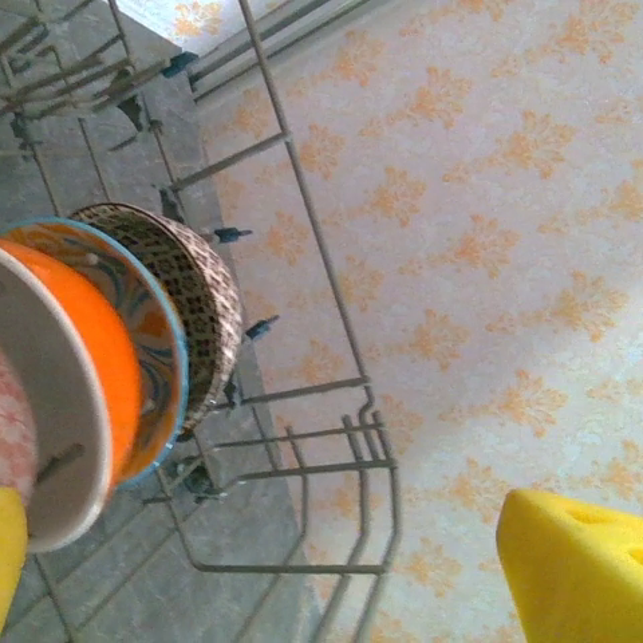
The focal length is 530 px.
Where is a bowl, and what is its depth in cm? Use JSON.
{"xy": [181, 260], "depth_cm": 22.4}
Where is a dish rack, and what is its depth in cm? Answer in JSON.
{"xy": [18, 77], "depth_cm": 34.5}
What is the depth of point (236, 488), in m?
0.434
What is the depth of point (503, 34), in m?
0.445
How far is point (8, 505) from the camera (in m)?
0.088
